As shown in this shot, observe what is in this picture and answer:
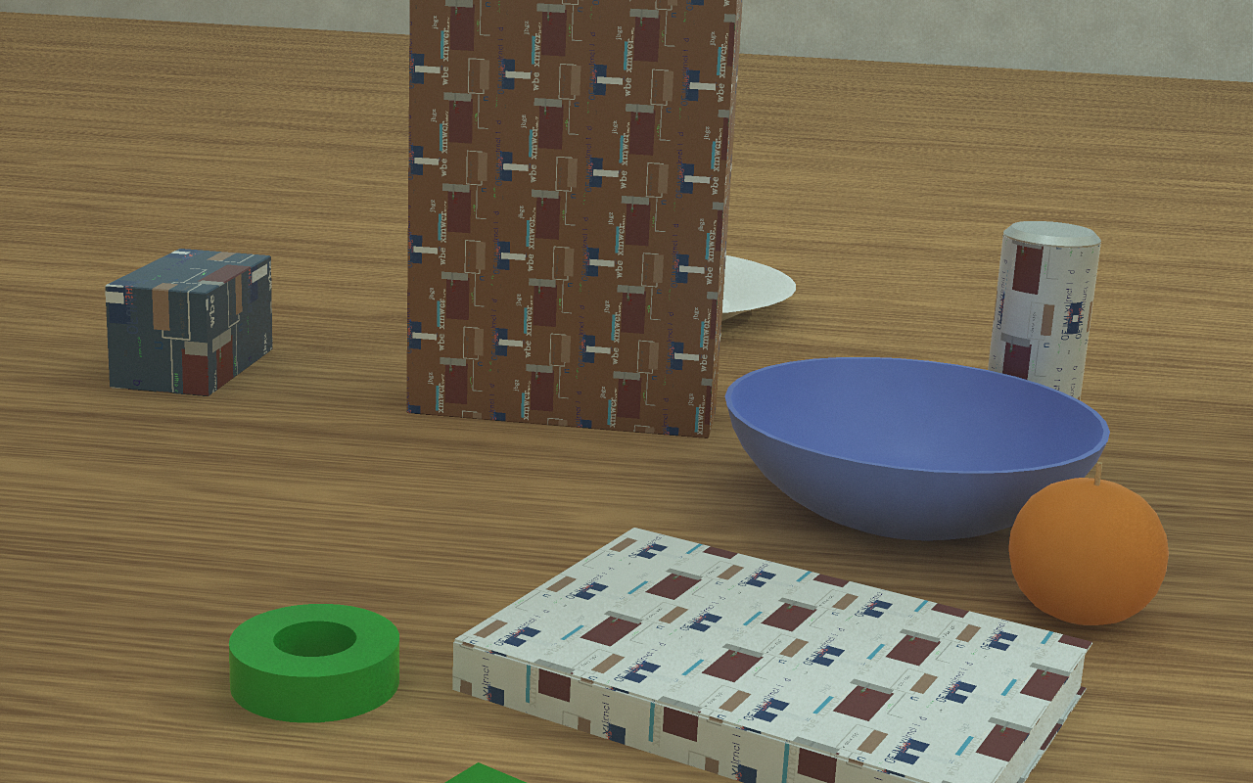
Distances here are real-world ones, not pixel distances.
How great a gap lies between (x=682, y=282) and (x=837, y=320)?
335 mm

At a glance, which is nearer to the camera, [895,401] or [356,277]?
[895,401]

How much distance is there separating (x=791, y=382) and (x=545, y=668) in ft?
1.108

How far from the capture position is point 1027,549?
71.9 centimetres

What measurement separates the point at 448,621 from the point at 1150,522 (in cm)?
30.5

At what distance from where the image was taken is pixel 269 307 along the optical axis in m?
1.083

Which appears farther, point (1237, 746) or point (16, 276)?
point (16, 276)

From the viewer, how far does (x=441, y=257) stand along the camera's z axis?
0.949 metres

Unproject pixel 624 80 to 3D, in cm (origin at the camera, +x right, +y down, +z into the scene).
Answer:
(-0.1, -17.1, 90.7)

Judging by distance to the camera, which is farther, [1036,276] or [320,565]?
[1036,276]

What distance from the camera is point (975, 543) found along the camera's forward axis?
82.2cm

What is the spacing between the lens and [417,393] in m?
0.975

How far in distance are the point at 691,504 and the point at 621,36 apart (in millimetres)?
259

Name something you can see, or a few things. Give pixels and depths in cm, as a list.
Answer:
- bowl (911,434): 92.5 cm

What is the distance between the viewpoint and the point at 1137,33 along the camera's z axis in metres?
3.231

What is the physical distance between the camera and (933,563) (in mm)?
795

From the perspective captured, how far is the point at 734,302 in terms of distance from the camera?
126.1 centimetres

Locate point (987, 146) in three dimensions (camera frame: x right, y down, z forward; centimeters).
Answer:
(47.9, -32.6, 219.2)
